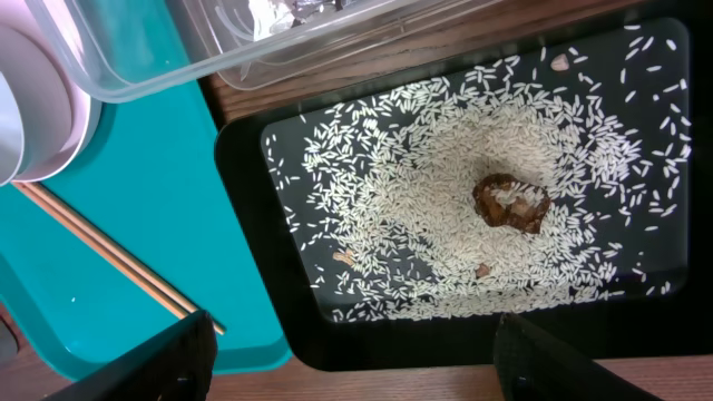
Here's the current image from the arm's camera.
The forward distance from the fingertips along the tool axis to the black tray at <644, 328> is 10 centimetres.
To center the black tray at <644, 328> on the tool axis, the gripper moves 18 centimetres to the right and 9 centimetres down.
